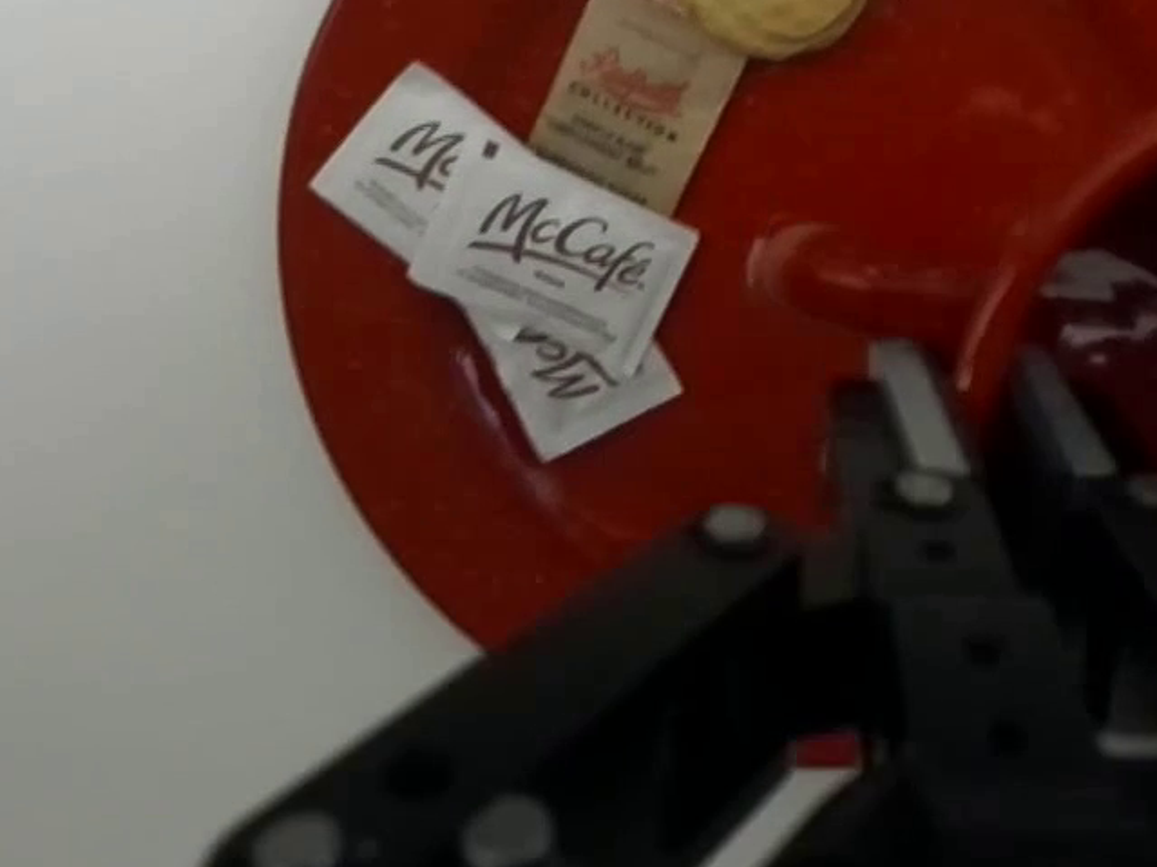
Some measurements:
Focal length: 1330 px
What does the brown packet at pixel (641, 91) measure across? 1.6 in
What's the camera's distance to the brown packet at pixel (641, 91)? 12.9 in
